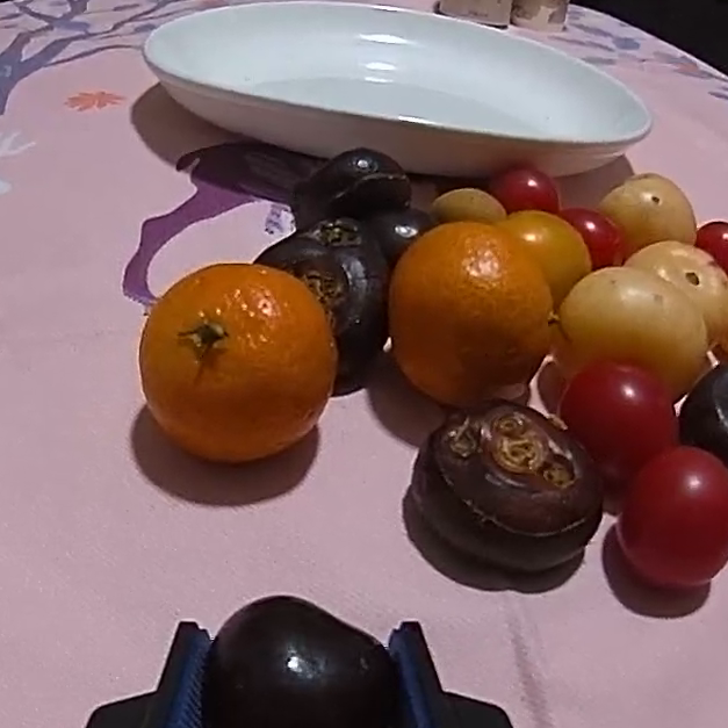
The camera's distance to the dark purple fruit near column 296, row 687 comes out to ten centimetres.
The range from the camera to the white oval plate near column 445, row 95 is thirty-five centimetres.
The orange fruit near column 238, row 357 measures four centimetres across.
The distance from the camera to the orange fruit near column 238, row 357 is fourteen centimetres.
